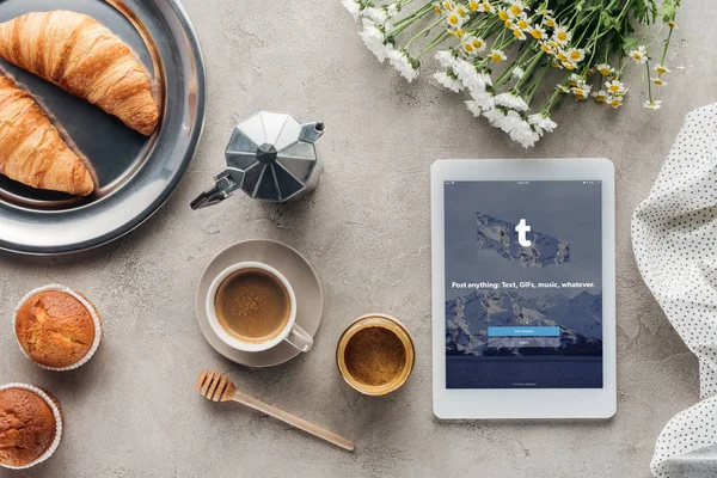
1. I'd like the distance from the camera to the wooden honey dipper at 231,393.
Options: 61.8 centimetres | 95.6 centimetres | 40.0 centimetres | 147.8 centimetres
95.6 centimetres
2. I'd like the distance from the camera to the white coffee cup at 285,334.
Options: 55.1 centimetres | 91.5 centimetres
91.5 centimetres
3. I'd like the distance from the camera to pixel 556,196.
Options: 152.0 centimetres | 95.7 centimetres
95.7 centimetres
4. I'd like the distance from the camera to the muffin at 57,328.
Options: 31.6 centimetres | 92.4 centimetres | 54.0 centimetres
92.4 centimetres
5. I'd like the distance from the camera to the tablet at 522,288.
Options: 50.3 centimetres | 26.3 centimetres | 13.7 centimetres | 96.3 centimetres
96.3 centimetres
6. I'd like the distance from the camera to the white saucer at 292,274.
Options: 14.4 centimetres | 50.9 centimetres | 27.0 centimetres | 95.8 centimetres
95.8 centimetres
